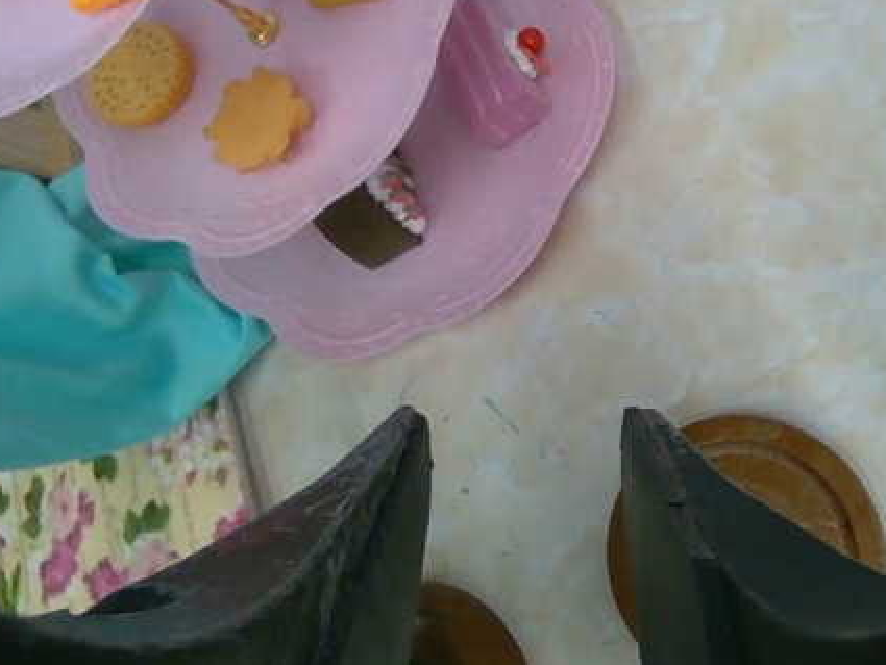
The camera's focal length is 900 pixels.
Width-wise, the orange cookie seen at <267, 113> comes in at 4.2 cm.
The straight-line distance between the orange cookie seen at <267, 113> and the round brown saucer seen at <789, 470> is 24.8 cm.
